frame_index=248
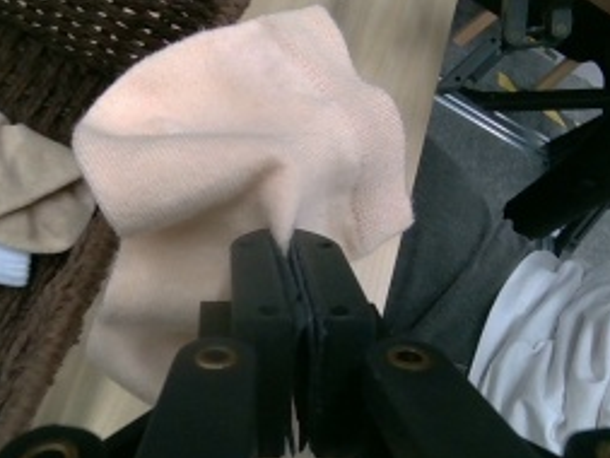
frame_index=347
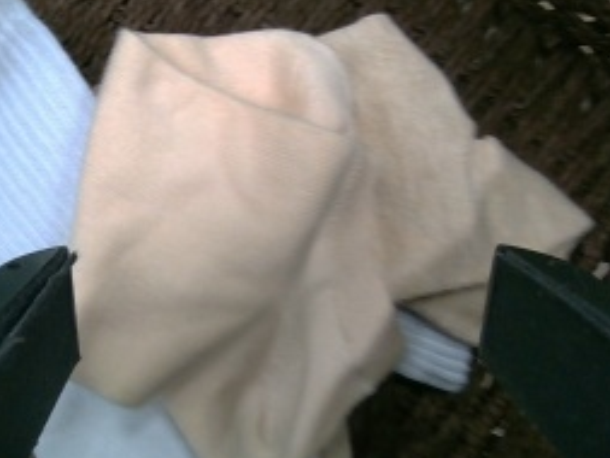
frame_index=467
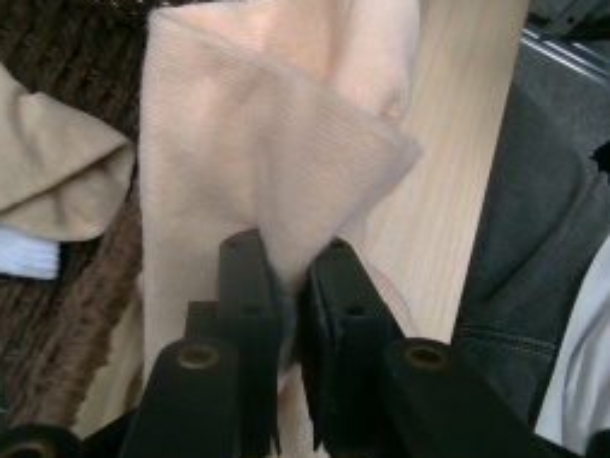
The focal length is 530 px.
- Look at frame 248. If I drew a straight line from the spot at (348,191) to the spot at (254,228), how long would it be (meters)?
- roughly 0.038 m
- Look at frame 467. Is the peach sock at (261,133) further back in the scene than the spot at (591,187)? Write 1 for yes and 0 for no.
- 0
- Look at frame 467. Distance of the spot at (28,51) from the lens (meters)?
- roughly 0.230 m
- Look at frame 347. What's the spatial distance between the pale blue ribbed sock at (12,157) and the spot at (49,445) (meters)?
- roughly 0.078 m
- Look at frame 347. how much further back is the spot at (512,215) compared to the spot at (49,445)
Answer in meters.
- roughly 0.030 m
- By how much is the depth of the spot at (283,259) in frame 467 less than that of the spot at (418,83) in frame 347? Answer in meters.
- 0.055 m
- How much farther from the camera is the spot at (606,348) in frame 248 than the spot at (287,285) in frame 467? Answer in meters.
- 0.271 m
